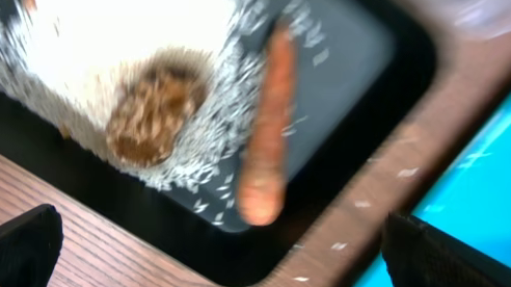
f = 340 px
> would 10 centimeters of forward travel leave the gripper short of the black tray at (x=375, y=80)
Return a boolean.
True
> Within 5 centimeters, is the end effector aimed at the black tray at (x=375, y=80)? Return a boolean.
False
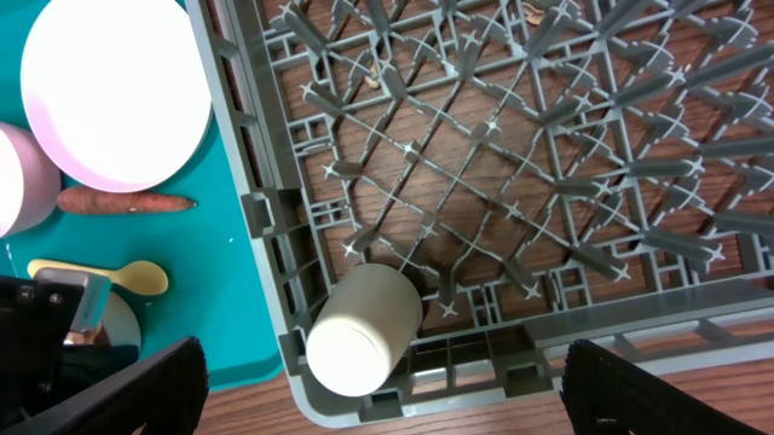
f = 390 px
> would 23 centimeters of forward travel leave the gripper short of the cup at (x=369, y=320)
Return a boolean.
False
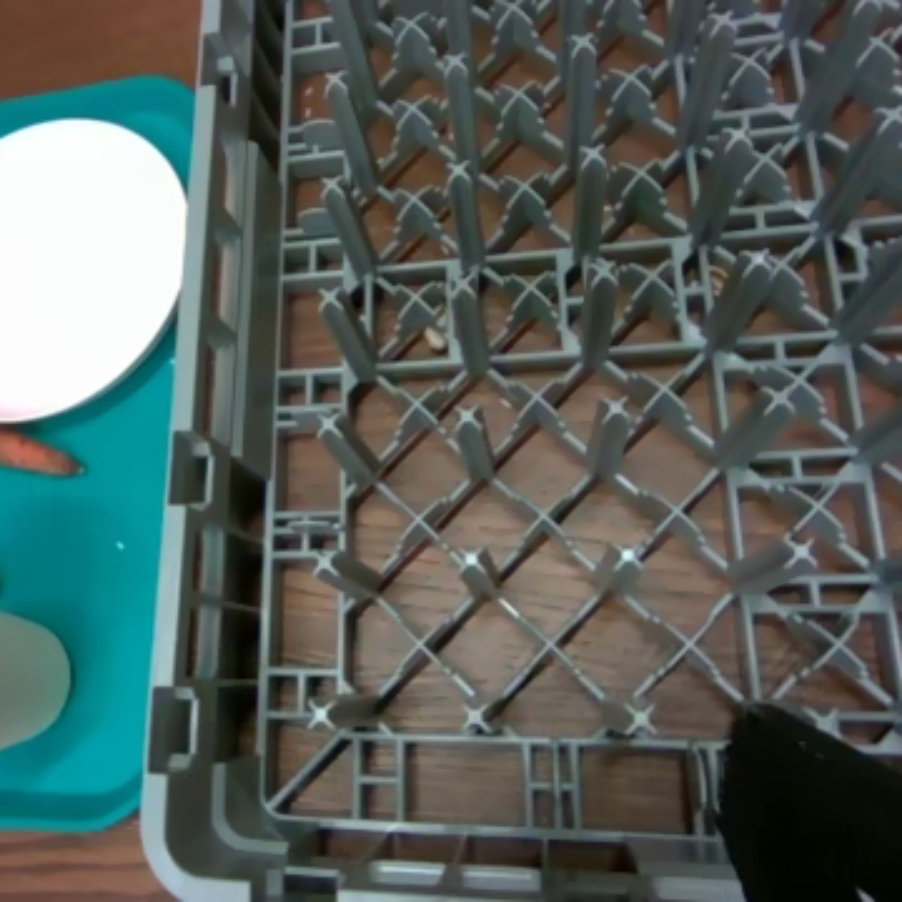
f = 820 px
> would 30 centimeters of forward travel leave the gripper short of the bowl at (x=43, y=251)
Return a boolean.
True
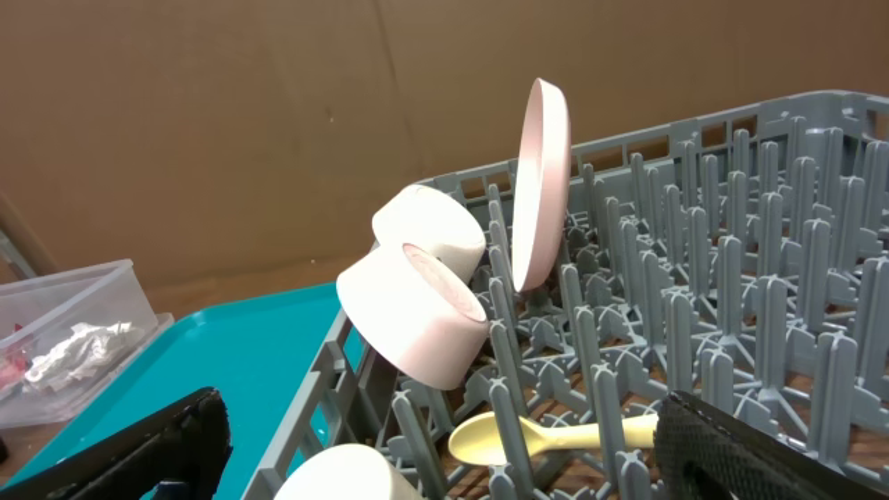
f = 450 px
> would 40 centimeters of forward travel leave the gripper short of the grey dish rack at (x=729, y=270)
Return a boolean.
False
